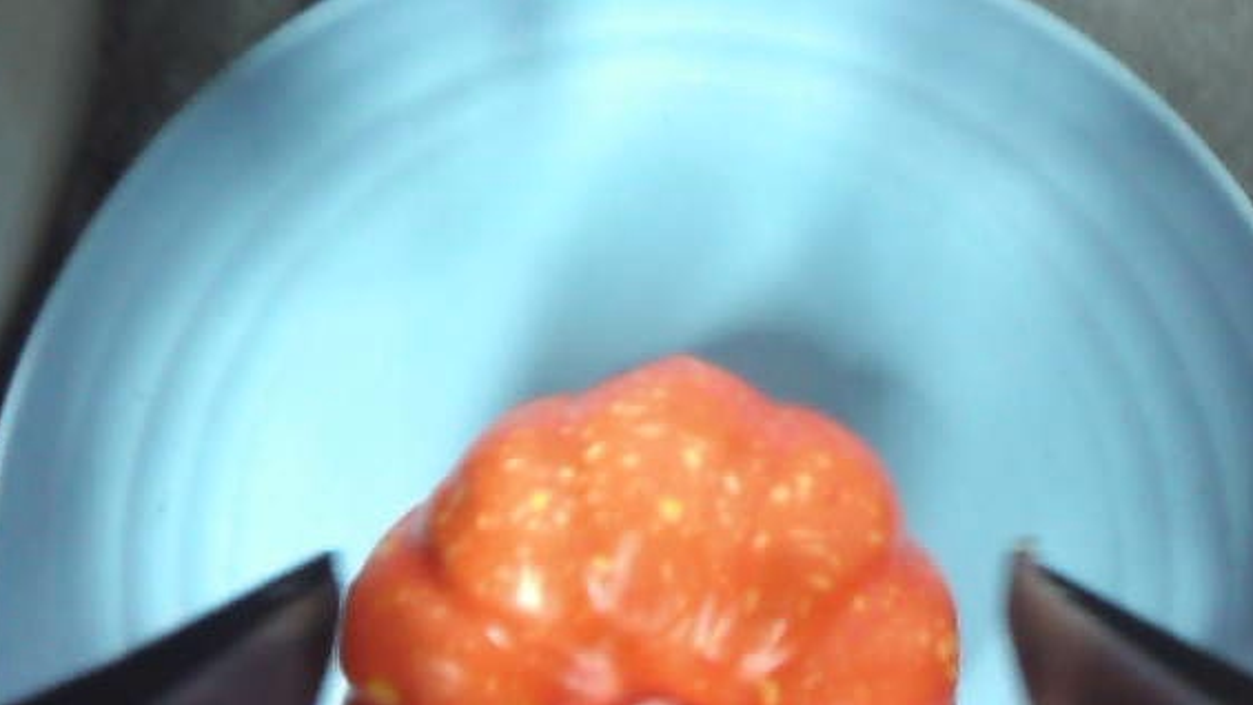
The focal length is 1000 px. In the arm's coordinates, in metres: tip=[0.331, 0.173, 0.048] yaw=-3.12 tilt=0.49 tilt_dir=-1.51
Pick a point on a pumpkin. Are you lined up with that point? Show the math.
Pumpkin: pixel (659, 655)
Going straight down, the gripper lands at: (675, 578)
Offset right in the picture ≈ -0.001 m
Offset up in the picture ≈ -0.007 m
Picture right, in the arm's axes = (cos(yaw), sin(yaw)) = (cos(-3.12), sin(-3.12)) = (-1.000, -0.022)
Picture up, in the arm's axes = (-sin(yaw), cos(yaw)) = (0.022, -1.000)
Move = offset right × picture right + offset up × picture up = -0.001 × (-1.000, -0.022) + (-0.007) × (0.022, -1.000) = (0.001, 0.007) m
New position = tip + move = (0.331, 0.173) + (0.001, 0.007) = (0.332, 0.180) m
Distance to move = √(0.001² + 0.007²) = 0.007 m
Lined up (within 0.02 m)? 0.007 < 0.02, so yes
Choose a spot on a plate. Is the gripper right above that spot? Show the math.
Plate: pixel (659, 145)
Going straight down, the gripper lands at: (675, 578)
Offset right in the picture ≈ -0.003 m
Offset up in the picture ≈ 0.071 m
Picture right, in the arm's axes = (cos(yaw), sin(yaw)) = (cos(-3.12), sin(-3.12)) = (-1.000, -0.022)
Picture up, in the arm's axes = (-sin(yaw), cos(yaw)) = (0.022, -1.000)
Move = offset right × picture right + offset up × picture up = -0.003 × (-1.000, -0.022) + 0.071 × (0.022, -1.000) = (0.005, -0.071) m
New position = tip + move = (0.331, 0.173) + (0.005, -0.071) = (0.336, 0.102) m
Distance to move = √(0.005² + (-0.071)²) = 0.071 m
Lined up (within 0.02 m)? 0.071 ≥ 0.02, so no
